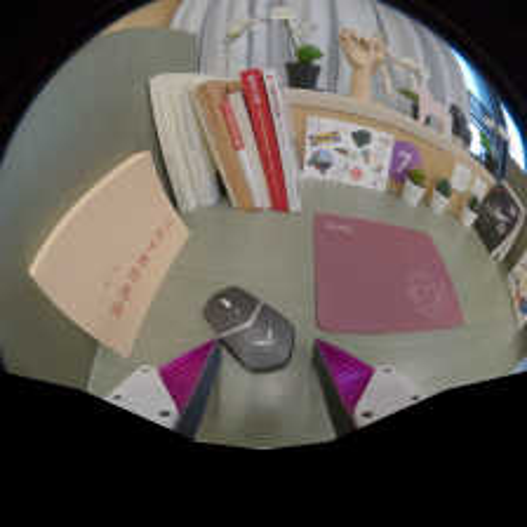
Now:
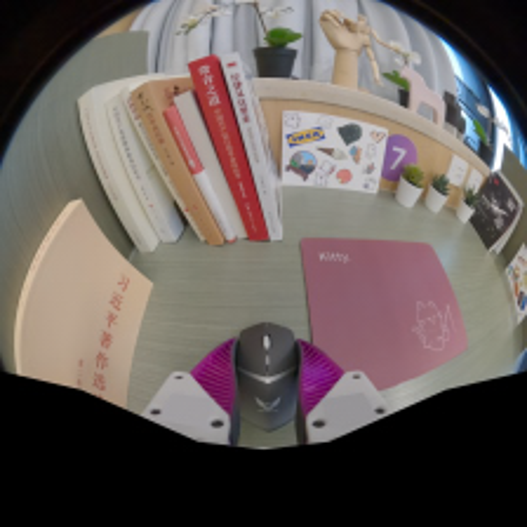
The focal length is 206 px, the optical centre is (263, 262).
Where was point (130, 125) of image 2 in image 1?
[192, 109]
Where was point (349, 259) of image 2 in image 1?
[353, 231]
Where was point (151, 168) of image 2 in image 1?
[204, 143]
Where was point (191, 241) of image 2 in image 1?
[226, 207]
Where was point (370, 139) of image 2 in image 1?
[379, 144]
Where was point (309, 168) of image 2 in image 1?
[326, 164]
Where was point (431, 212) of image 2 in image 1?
[435, 213]
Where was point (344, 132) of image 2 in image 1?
[357, 137]
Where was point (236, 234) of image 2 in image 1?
[263, 203]
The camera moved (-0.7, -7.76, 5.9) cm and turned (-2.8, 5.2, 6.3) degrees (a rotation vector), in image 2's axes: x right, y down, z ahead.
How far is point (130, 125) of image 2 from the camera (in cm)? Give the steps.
Same point in image 1: (192, 109)
Lens distortion: too large to triangulate
Estimated depth ≈ 14.9 cm
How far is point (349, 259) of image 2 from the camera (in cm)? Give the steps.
Same point in image 1: (353, 231)
Lens distortion: too large to triangulate
Estimated depth ≈ 26.8 cm
